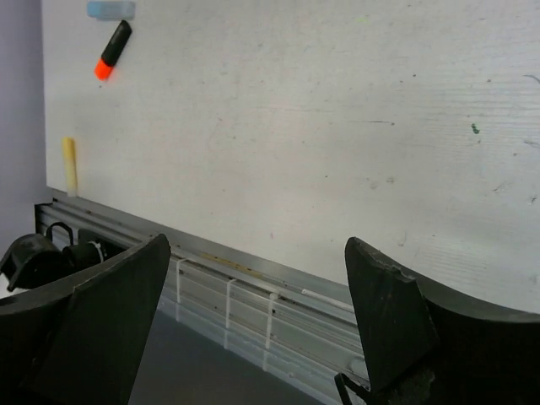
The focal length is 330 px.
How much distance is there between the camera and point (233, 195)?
1.316ft

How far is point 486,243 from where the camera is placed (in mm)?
246

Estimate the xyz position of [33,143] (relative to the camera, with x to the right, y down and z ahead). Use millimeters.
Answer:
(-546, -147, 753)

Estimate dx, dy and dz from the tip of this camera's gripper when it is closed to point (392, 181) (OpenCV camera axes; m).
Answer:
(0.112, -0.039, 0.136)

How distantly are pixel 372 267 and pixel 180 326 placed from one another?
43.6 centimetres

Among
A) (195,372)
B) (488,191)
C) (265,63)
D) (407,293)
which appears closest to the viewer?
(407,293)

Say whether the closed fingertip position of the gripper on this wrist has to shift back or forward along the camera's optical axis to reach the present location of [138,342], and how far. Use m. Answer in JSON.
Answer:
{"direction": "back", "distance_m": 0.031}

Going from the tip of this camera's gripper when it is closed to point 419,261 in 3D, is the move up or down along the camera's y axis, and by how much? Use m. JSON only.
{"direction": "down", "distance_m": 0.029}

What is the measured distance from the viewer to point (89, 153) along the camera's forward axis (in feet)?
2.033

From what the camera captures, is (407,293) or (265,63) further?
(265,63)

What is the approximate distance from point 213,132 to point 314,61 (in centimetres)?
15.5

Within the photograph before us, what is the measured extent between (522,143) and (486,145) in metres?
0.021

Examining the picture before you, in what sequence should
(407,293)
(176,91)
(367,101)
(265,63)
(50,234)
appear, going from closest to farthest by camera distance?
(407,293) → (367,101) → (265,63) → (176,91) → (50,234)

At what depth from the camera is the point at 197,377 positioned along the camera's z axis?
1.311 ft

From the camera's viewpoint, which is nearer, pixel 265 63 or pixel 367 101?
pixel 367 101

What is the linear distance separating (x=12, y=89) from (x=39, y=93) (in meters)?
0.050

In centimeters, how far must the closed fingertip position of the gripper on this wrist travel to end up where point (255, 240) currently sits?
23.8

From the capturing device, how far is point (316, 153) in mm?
327

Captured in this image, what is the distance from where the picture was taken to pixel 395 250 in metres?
0.288

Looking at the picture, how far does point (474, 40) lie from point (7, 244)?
92.7 cm

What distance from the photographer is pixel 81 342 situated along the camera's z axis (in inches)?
3.22

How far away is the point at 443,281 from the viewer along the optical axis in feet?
0.875

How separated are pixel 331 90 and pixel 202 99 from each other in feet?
0.594

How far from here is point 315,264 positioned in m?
0.339

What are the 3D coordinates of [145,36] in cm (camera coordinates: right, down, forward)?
(-18.4, -25.1, 48.1)

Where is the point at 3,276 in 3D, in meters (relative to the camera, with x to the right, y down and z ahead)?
(-0.406, 0.105, 0.498)
